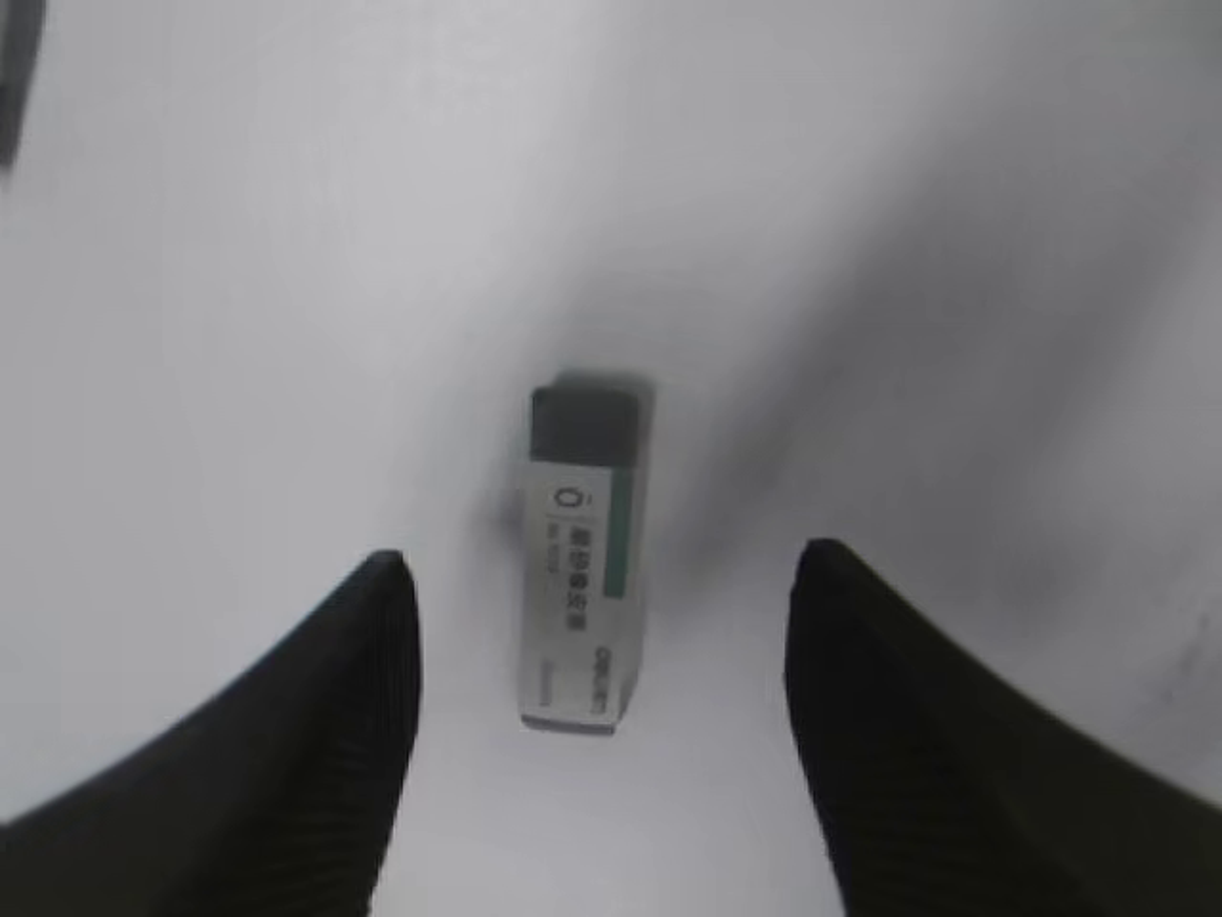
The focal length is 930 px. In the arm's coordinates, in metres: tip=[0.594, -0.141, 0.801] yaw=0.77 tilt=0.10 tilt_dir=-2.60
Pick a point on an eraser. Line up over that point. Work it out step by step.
Eraser: pixel (579, 574)
Spot straight below the gripper: (613, 563)
Error right in the picture: about -0.005 m
Error up in the picture: about -0.002 m
Picture right, in the arm's axes = (cos(yaw), sin(yaw)) = (cos(0.77), sin(0.77)) = (0.718, 0.696)
Picture up, in the arm's axes = (-sin(yaw), cos(yaw)) = (-0.696, 0.718)
Move = error right * picture right + error up * picture up = -0.005 * (0.718, 0.696) + (-0.002) * (-0.696, 0.718) = (-0.002, -0.005) m
New position = tip + move = (0.594, -0.141) + (-0.002, -0.005) = (0.592, -0.146) m
Length of the move = sqrt((-0.002)^2 + (-0.005)^2) = 0.005 m
Already lined up (within 0.02 m)? 0.005 < 0.02, so yes
